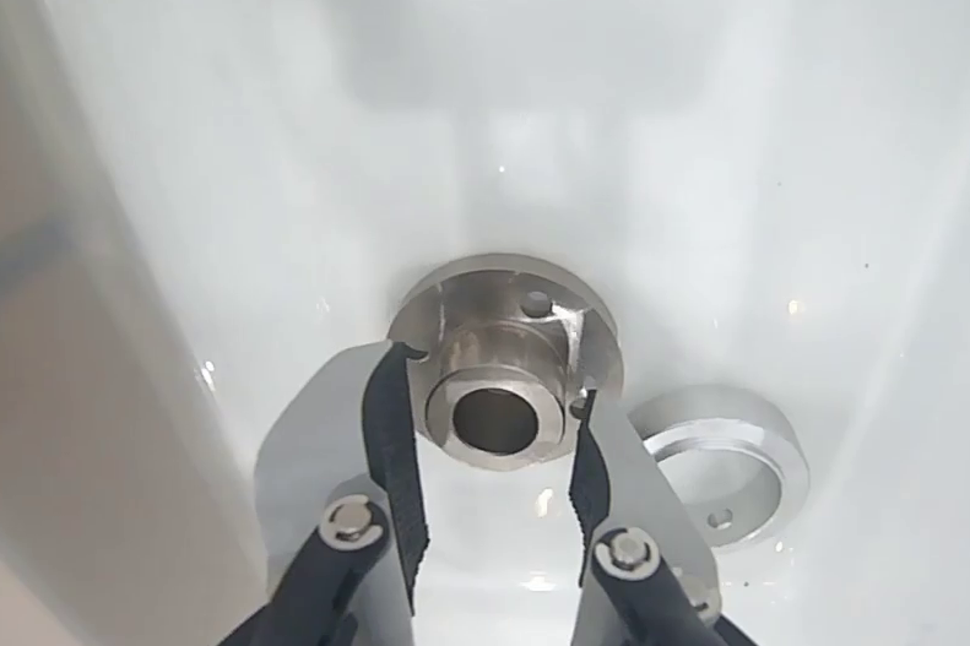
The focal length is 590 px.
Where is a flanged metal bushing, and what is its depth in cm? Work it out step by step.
Position in the image: (515, 340)
Endpoints: (479, 256), (541, 460)
Size in pixels = √((541 − 479)² + (460 − 256)²) = 213 px
True size ≈ 4.6 cm
Distance from the camera = focal length × true size / size in pixels = 590 × 4.6 / 213 = 12.7 cm
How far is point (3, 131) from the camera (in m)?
0.105
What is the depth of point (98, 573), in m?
0.129
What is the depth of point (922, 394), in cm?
13.5
